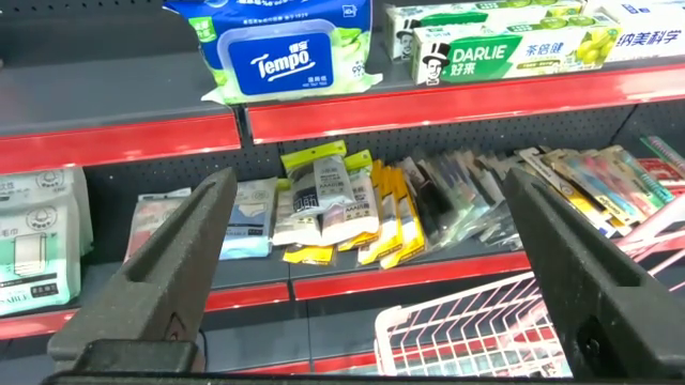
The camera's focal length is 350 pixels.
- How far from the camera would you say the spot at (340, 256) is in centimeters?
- 73.0 centimeters.
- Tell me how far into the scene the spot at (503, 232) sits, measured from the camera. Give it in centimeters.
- 70.0 centimeters.
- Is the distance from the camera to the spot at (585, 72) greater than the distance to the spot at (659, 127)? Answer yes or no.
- No.
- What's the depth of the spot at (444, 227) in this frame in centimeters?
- 71.2 centimeters.
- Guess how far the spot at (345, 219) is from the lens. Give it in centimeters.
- 71.4 centimeters.
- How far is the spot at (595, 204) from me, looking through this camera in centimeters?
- 74.5 centimeters.
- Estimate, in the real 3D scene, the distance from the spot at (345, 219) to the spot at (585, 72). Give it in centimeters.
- 45.3 centimeters.
